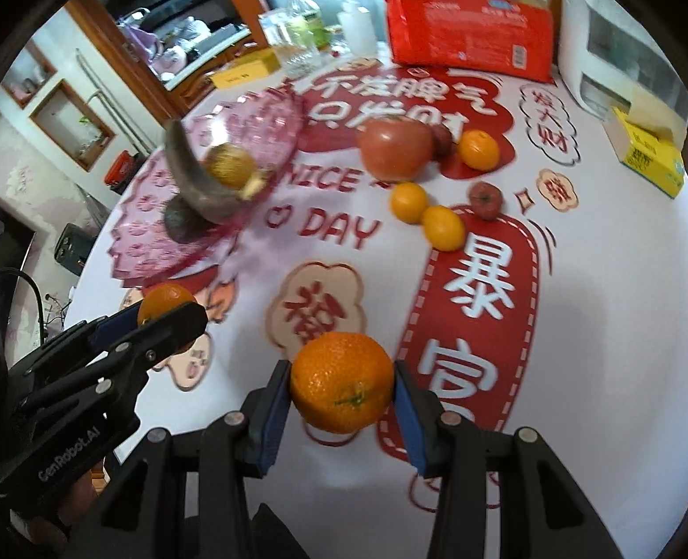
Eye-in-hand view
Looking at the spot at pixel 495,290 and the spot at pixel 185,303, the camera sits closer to the spot at pixel 185,303.
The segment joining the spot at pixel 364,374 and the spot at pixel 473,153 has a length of 22.0 centimetres.
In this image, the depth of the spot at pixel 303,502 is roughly 14.9 centimetres.
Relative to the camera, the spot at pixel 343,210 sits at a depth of 24.2 centimetres.
